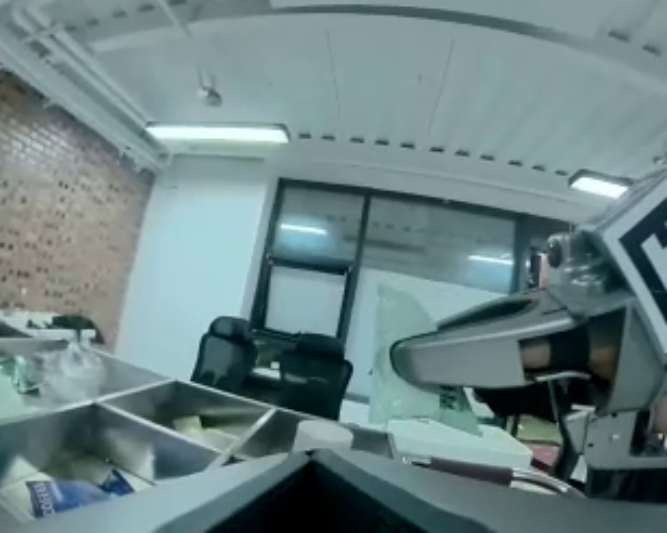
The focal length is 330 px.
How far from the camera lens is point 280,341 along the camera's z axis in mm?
3015

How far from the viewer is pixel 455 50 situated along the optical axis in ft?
5.421

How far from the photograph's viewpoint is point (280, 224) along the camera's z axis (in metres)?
3.168

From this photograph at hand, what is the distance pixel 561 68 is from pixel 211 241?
2.964 metres

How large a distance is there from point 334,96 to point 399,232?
1.427m

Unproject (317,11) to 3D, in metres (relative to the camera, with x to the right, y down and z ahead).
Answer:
(-0.048, -1.237, 1.360)

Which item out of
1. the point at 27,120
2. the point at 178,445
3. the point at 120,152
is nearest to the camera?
the point at 178,445

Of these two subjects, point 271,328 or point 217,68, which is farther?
point 271,328

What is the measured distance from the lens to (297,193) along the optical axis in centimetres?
320.6

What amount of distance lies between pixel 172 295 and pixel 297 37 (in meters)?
2.387

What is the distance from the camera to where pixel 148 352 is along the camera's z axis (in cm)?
274.0

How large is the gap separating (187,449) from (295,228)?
289.9 centimetres

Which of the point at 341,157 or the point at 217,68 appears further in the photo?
the point at 341,157

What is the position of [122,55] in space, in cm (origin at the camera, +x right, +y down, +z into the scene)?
(-145.1, -153.0, 179.5)

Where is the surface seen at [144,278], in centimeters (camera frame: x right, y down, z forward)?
(-184.8, 11.3, 286.7)

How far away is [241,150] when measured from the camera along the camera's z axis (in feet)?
9.543

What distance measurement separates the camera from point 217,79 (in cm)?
209.0

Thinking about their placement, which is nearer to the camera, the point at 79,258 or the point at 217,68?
the point at 217,68

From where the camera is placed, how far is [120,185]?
2.622 meters

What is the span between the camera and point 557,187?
268.6cm

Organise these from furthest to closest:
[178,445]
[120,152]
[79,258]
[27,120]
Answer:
[120,152] > [79,258] > [27,120] > [178,445]

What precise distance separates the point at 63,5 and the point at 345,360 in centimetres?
303.5

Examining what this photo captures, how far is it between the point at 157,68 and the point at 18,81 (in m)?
1.006
